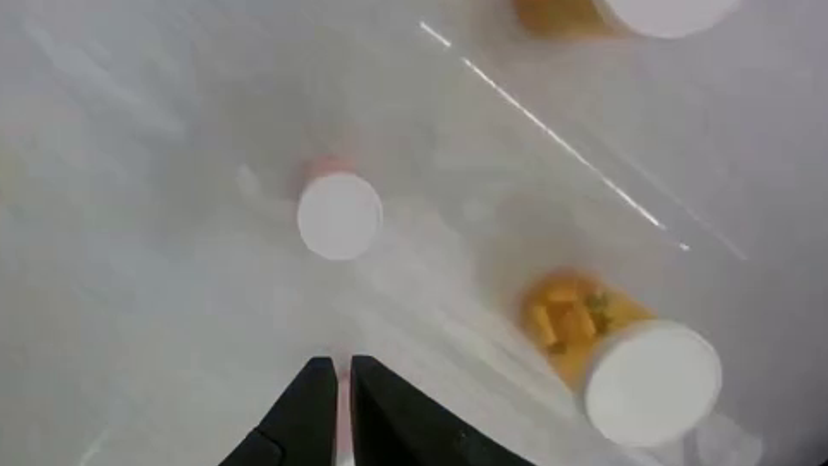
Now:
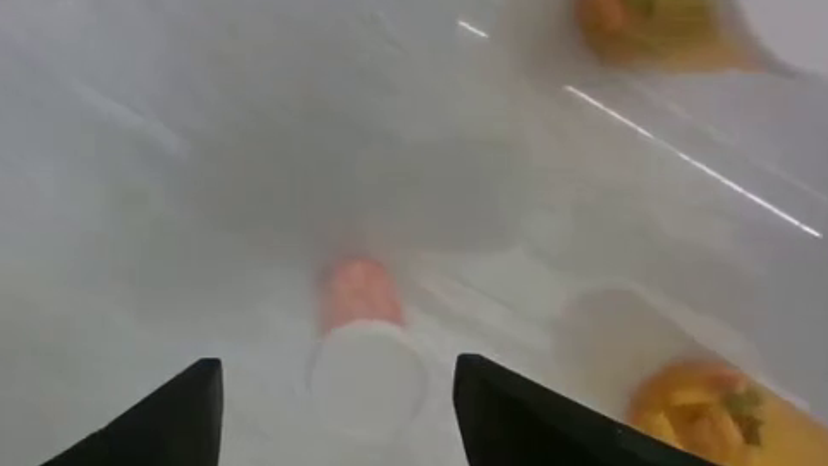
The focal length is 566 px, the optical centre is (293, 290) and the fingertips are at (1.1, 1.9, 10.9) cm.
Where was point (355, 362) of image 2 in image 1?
[332, 197]
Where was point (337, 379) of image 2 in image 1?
[319, 208]
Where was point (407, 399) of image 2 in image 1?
[364, 234]
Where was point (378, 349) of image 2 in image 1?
[349, 190]
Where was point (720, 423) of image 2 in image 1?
[582, 317]
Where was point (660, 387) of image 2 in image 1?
[542, 288]
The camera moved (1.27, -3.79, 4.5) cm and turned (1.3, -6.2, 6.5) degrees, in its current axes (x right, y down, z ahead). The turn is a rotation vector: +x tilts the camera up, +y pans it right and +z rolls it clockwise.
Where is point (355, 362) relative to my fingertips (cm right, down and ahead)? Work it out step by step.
Same point in image 1: (332, 197)
Lens distortion: small
Corrected for the turn = (332, 197) rotated by (-1.3, 6.2, -6.5) degrees = (384, 202)
Shift in y = 202 − 362 = -160 px
Pixels from centre = 202 − 290 = -88 px
Depth = (focal length × move down − pixels from centre × move ahead) ÷ shift = (566 × (-3.79) − (-88) × 4.5) ÷ (-160) = (-2145.14 − (-396)) ÷ (-160) = -1749.14 ÷ (-160) = 10.9 cm
Right of the camera = (x − centre x) × depth ÷ focal length = (355 − 293) × 10.9 ÷ 566 = 1.2 cm
Down from the camera = (y − centre y) × depth ÷ focal length = (362 − 290) × 10.9 ÷ 566 = 1.4 cm
Offset = (right, down, depth) − fingertips = (1.2, 1.4, 10.9) − (1.1, 1.9, 10.9) = (0.1, -0.5, 0.0) cm
Between the fingers? yes
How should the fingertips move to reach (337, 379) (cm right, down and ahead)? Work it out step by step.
Same point in image 1: (319, 208)
Lens distortion: small
Corrected for the turn = (319, 208) rotated by (-1.3, 6.2, -6.5) degrees = (372, 214)
Shift in y = 214 − 379 = -165 px
Pixels from centre = 214 − 290 = -76 px
Depth = (focal length × move down − pixels from centre × move ahead) ÷ shift = (566 × (-3.79) − (-76) × 4.5) ÷ (-165) = (-2145.14 − (-342)) ÷ (-165) = -1803.14 ÷ (-165) = 10.9 cm
Right of the camera = (x − centre x) × depth ÷ focal length = (337 − 293) × 10.9 ÷ 566 = 0.8 cm
Down from the camera = (y − centre y) × depth ÷ focal length = (379 − 290) × 10.9 ÷ 566 = 1.7 cm
Offset = (right, down, depth) − fingertips = (0.8, 1.7, 10.9) − (1.1, 1.9, 10.9) = (-0.3, -0.2, 0.0) cm
Between the fingers? yes
